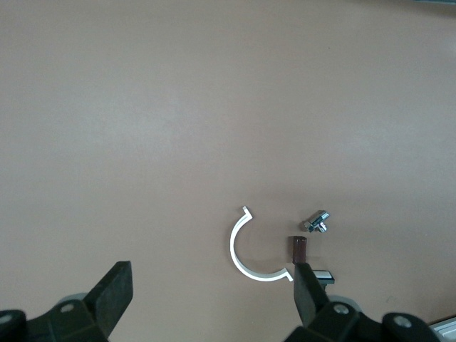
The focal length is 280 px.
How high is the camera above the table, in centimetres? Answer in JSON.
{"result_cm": 62.8}
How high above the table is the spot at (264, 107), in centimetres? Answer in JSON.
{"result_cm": 0.0}
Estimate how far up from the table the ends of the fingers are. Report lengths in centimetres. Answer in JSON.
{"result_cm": 46.9}
